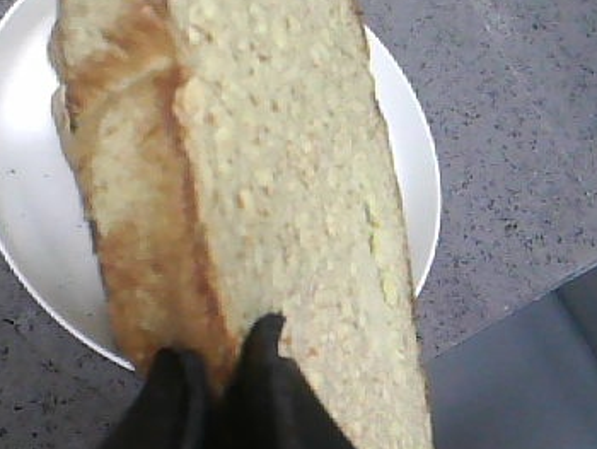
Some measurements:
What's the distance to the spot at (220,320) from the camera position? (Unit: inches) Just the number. 4.6
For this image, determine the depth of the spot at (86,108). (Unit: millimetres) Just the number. 122
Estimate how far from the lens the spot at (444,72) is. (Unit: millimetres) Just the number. 398
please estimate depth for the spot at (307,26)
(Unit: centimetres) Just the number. 15.4
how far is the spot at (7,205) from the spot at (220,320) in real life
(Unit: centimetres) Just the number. 19.0
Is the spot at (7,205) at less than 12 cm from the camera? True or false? false
